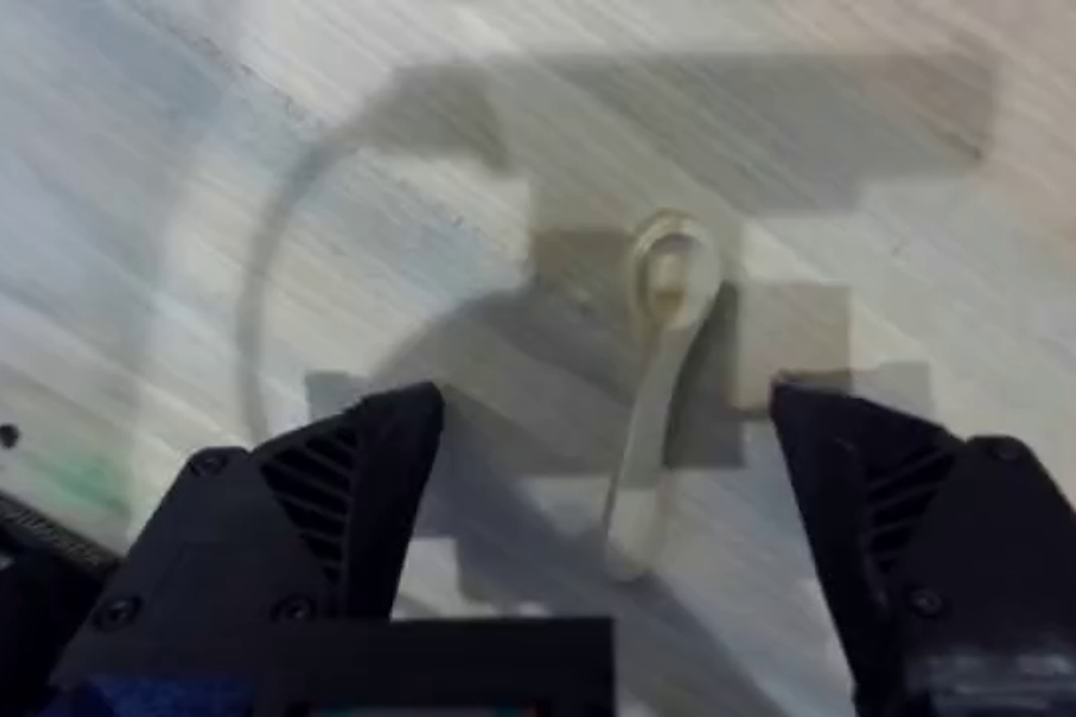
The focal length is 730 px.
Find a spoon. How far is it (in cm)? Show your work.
Location: (656, 391)
Edge pixels: (606, 555), (687, 216)
Apparent size = sqrt((687 - 606)**2 + (555 - 216)**2) = 349 px
Real size ~ 10.6 cm
Depth = focal length * real size / apparent size = 730 * 10.6 / 349 = 22.2 cm
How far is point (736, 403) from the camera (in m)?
0.213
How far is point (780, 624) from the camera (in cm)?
23.4
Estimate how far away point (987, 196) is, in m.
0.197
